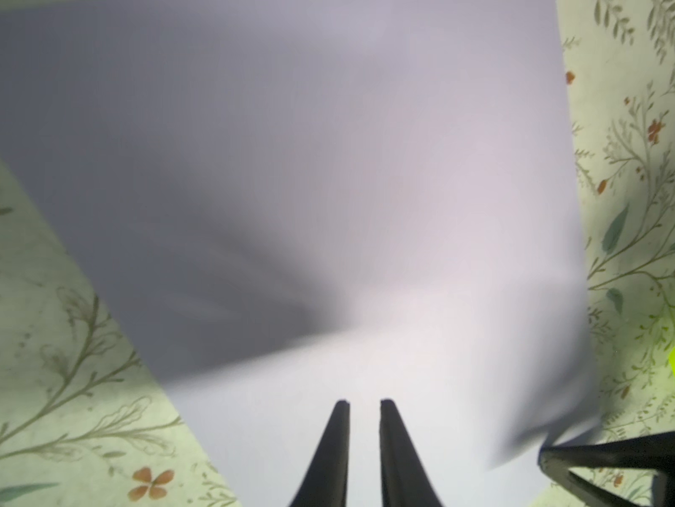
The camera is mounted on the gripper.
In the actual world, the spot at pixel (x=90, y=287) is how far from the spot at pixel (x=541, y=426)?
Approx. 9.5 inches.
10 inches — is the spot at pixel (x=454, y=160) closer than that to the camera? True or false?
True.
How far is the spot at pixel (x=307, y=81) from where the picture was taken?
Approx. 4.0 inches.
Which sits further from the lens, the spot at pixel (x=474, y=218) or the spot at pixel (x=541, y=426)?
The spot at pixel (x=541, y=426).
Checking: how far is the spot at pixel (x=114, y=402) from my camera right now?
Approx. 4.2 inches.
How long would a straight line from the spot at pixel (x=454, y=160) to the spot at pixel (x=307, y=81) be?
Approx. 2.6 inches.
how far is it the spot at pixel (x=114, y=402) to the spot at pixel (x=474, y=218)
Approx. 6.2 inches.
